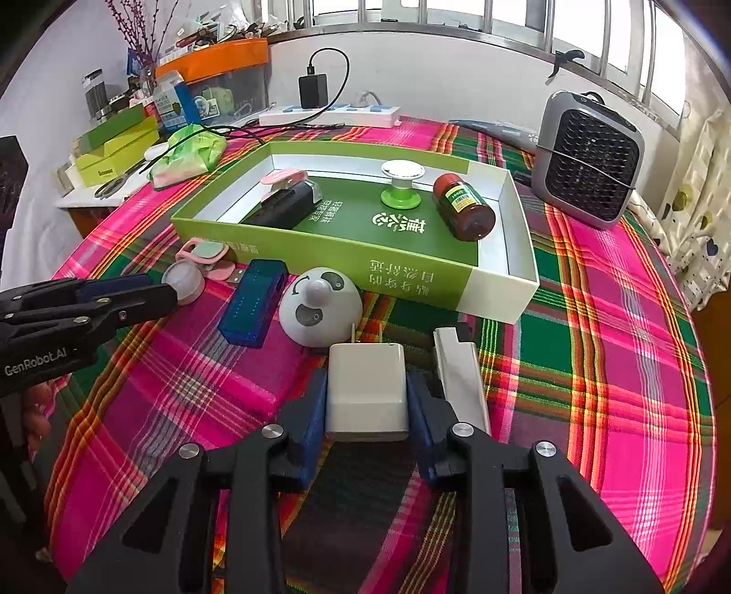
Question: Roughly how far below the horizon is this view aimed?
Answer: 50 deg

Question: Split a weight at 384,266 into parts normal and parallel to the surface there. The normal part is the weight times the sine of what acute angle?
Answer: 1 deg

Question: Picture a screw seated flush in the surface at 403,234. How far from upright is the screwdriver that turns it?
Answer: 1 deg

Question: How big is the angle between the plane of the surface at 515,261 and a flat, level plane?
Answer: 86 deg

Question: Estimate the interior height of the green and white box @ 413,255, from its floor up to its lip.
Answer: 3 cm

